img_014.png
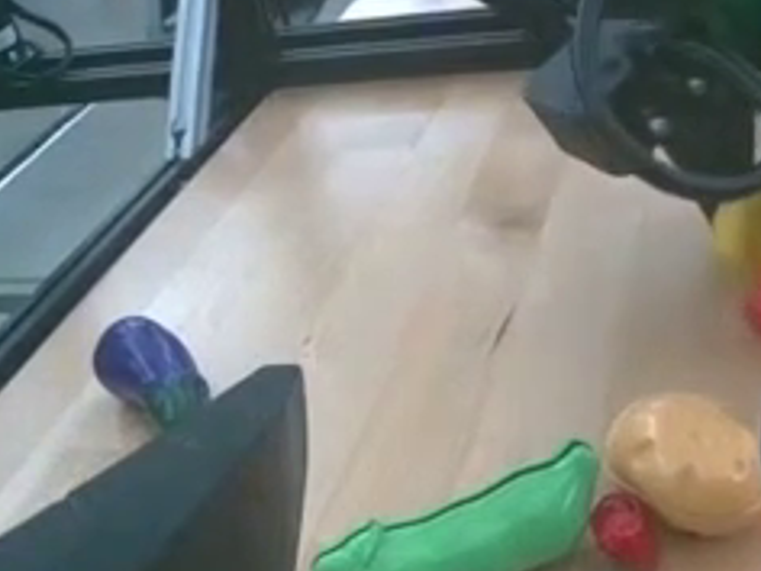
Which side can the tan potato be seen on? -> Right
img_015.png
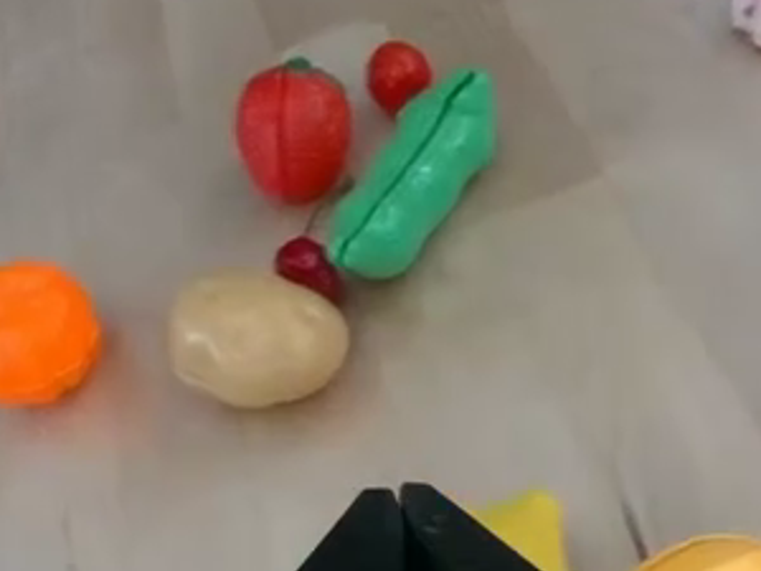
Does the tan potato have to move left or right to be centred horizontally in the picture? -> Right
